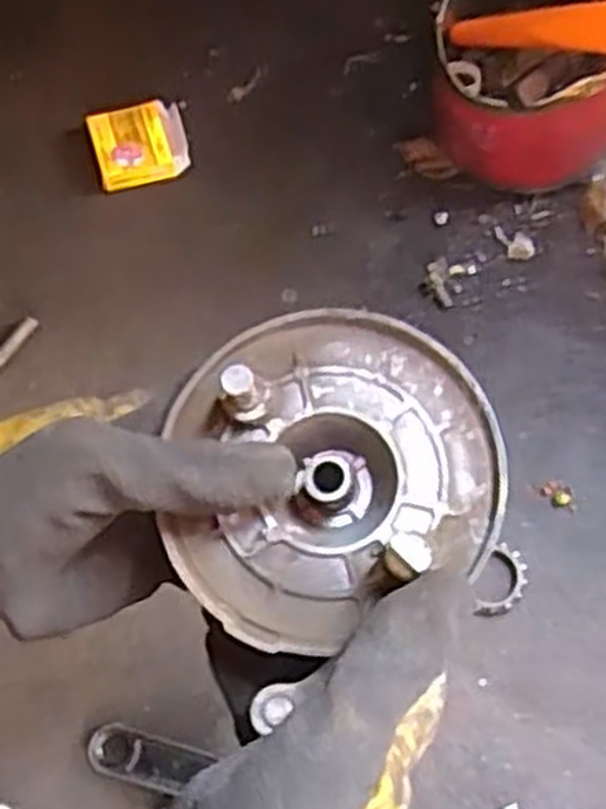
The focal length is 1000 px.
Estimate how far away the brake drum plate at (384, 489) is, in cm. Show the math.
Endpoints: (322, 309), (322, 661)
Real span ≈ 13.3 cm
Apparent span = 661 - 309 = 352 px
Depth = focal length * real span / apparent span = 1000 * 13.3 / 352 = 37.8 cm
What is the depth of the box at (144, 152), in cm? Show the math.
Endpoints: (93, 156), (186, 134)
Real span ≈ 6.1 cm
Apparent span = sqrt((186 - 93)^2 + (156 - 134)^2) = 96 px
Depth = focal length * real span / apparent span = 1000 * 6.1 / 96 = 63.5 cm
